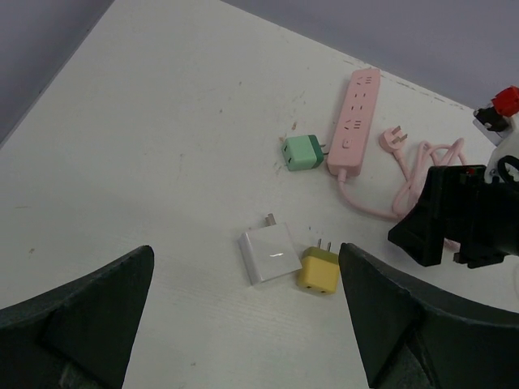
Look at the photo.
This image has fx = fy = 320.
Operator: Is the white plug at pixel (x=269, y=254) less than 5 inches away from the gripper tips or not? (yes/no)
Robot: No.
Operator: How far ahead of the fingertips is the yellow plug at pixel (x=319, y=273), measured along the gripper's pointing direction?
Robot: About 3.5 inches.
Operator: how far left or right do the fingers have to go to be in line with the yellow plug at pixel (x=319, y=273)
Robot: Right by 2.7 inches.
